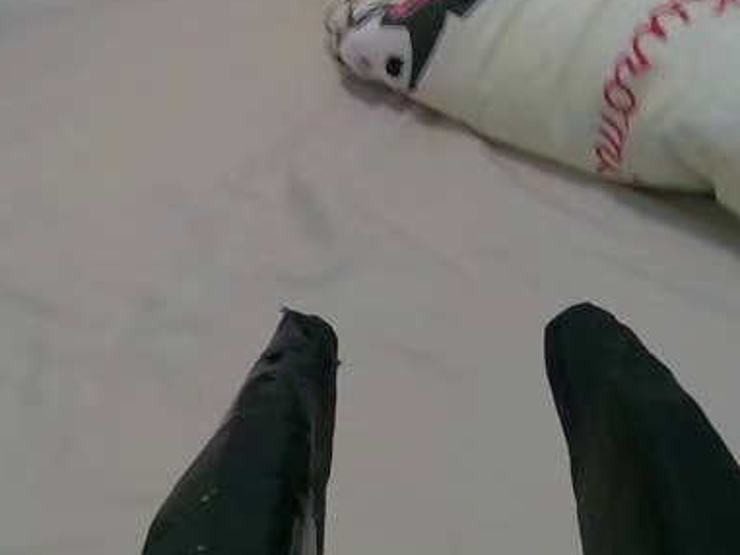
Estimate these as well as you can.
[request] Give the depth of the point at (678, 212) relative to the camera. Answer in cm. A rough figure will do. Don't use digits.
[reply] forty-four centimetres
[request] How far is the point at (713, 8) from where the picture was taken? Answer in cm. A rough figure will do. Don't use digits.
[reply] forty centimetres
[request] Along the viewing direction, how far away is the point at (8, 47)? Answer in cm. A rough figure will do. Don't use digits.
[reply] eighty-three centimetres
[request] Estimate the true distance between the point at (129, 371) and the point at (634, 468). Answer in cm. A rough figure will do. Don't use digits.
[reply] forty centimetres
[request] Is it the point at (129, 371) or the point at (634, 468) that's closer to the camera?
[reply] the point at (634, 468)
